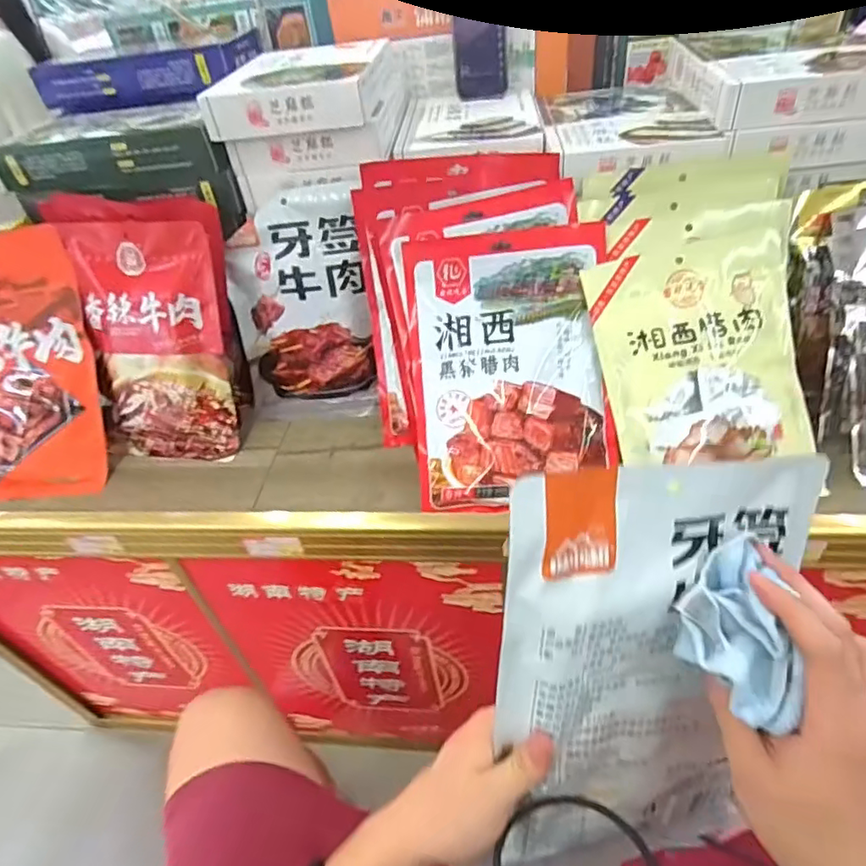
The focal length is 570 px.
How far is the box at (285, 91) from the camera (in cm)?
68.2
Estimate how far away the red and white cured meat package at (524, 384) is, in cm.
62.5
